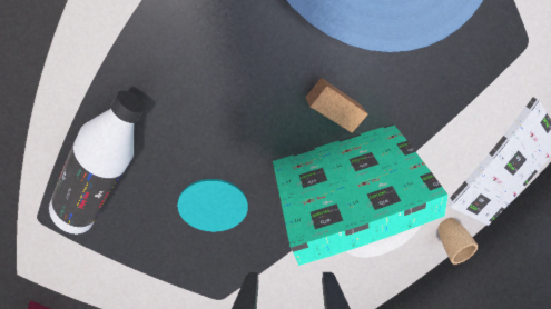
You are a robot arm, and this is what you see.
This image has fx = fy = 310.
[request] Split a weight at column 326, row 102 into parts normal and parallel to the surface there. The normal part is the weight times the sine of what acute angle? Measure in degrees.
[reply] 90°
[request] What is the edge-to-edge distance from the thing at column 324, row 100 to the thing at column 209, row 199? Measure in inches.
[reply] 5.3 in
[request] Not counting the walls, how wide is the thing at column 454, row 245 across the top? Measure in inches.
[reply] 1.7 in
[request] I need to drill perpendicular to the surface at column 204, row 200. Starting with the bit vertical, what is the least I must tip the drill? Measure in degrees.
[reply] 0°
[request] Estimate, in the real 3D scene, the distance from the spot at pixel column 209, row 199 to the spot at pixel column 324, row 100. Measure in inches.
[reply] 7.2 in
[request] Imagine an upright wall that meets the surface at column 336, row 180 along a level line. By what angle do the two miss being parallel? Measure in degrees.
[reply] 0°
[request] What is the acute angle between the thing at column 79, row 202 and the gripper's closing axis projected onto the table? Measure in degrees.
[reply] 45°
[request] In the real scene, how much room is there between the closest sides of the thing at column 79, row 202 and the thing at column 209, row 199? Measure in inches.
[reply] 3.1 in
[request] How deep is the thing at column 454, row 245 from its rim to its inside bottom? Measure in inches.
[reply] 2.6 in
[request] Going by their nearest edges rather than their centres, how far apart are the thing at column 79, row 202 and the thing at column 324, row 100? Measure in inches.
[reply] 6.1 in
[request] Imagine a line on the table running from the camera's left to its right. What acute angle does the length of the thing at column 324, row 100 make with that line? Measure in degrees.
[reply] 34°
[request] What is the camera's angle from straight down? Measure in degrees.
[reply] 36°
